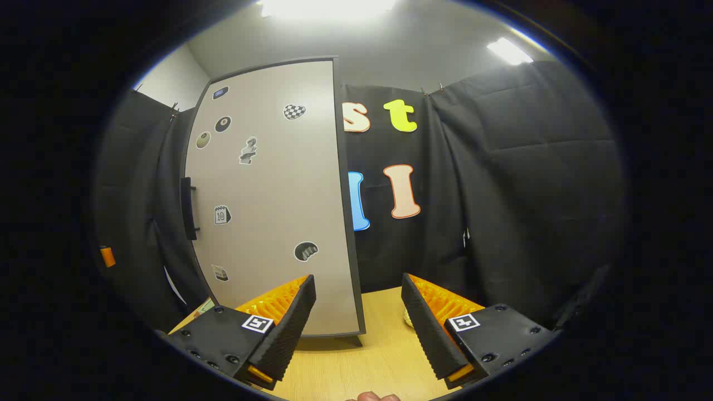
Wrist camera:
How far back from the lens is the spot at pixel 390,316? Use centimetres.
Estimated at 58.0 cm.

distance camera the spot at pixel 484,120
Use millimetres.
551 mm.

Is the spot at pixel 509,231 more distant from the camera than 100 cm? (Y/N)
N

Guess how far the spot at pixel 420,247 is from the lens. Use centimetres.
Roughly 91.4 cm.

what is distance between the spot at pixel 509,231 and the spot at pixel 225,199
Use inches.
My estimate is 36.6 in.

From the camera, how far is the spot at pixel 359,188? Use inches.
36.4 in from the camera.

